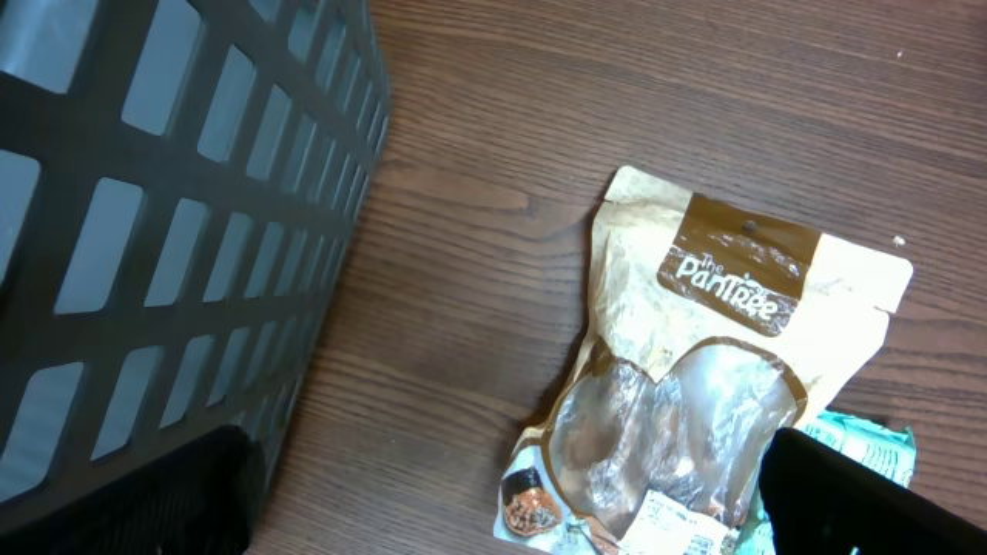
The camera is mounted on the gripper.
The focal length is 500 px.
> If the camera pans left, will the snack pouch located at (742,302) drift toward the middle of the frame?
no
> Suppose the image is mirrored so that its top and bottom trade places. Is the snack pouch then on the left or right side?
right
